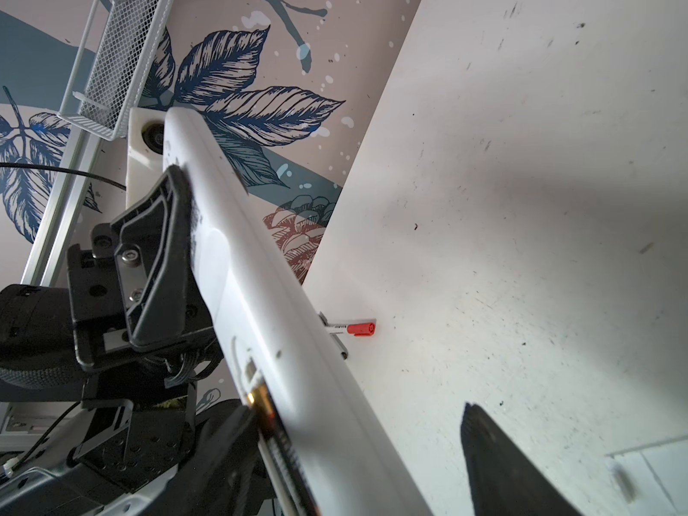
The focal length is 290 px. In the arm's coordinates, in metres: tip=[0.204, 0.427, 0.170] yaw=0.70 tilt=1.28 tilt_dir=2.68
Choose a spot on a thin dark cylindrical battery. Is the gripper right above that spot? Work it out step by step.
Thin dark cylindrical battery: pixel (282, 456)
Going straight down, the gripper lands at: (567, 437)
Offset right in the image: about -0.005 m
Offset up in the image: about -0.010 m
Image right, in the arm's axes = (cos(yaw), sin(yaw)) = (cos(0.70), sin(0.70)) = (0.765, 0.644)
Image up, in the arm's axes = (-sin(yaw), cos(yaw)) = (-0.644, 0.765)
Move = offset right * image right + offset up * image up = -0.005 * (0.765, 0.644) + (-0.010) * (-0.644, 0.765) = (0.003, -0.011) m
New position = tip + move = (0.204, 0.427) + (0.003, -0.011) = (0.207, 0.416) m
Length of the move = sqrt(0.003^2 + (-0.011)^2) = 0.011 m
Lined up (within 0.02 m)? 0.011 < 0.02, so yes
